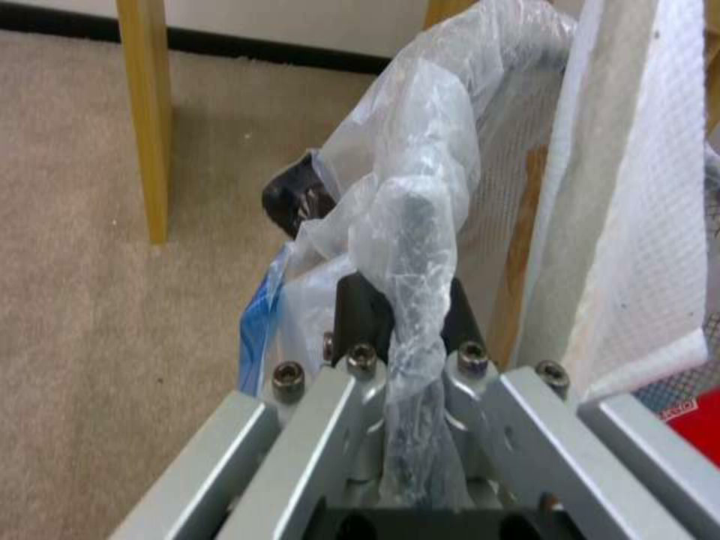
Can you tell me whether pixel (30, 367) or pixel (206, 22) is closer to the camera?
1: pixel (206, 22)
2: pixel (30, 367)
2
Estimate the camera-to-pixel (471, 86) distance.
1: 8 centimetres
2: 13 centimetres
2
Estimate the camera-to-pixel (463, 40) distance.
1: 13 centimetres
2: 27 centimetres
1
